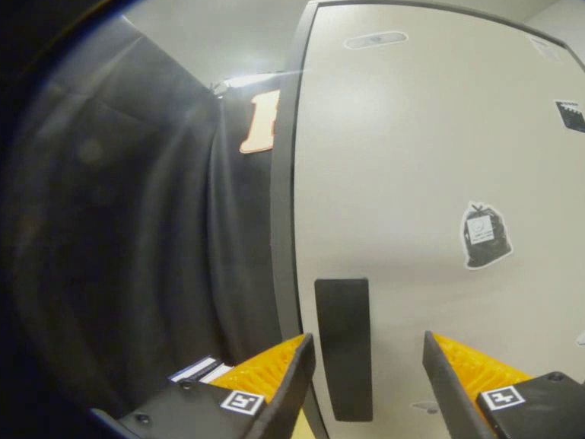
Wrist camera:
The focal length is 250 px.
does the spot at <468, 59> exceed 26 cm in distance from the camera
no
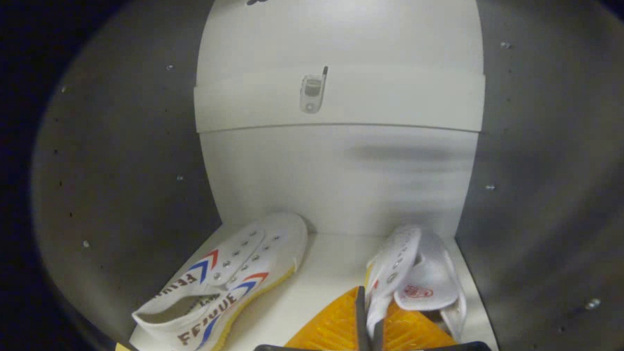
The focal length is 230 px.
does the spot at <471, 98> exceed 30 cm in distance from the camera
no
